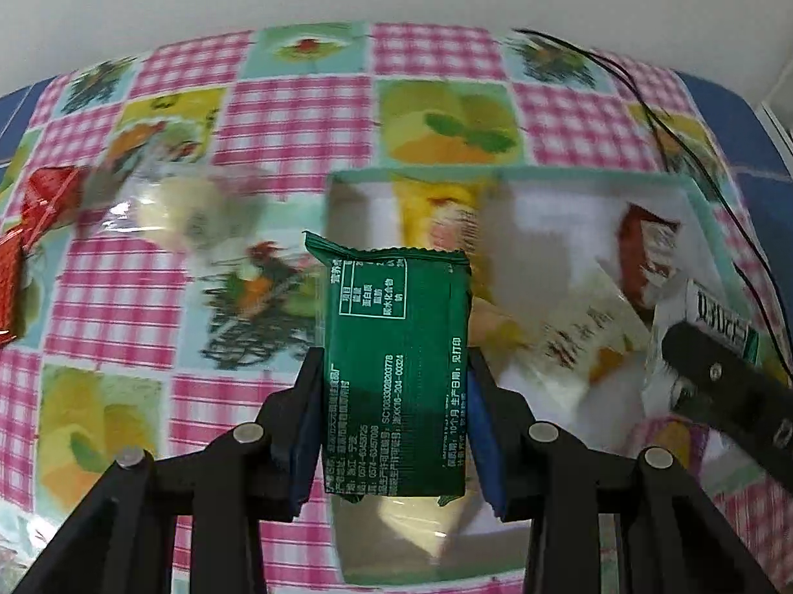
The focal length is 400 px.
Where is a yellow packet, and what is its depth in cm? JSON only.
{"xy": [439, 213], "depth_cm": 20.4}
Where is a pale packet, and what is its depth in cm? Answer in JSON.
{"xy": [581, 336], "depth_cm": 20.1}
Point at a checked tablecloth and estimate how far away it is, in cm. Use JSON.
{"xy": [287, 122], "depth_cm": 28.9}
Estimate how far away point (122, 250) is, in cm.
24.1
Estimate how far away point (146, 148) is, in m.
0.28
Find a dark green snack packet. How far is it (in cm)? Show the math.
Position in the image: (397, 361)
Endpoints: (324, 367), (466, 371)
Apparent span = √((466 − 324)² + (371 − 367)²) = 142 px
Real span ≈ 3.8 cm
Depth = focal length × real span / apparent span = 400 × 3.8 / 142 = 10.7 cm
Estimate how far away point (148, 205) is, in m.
0.21
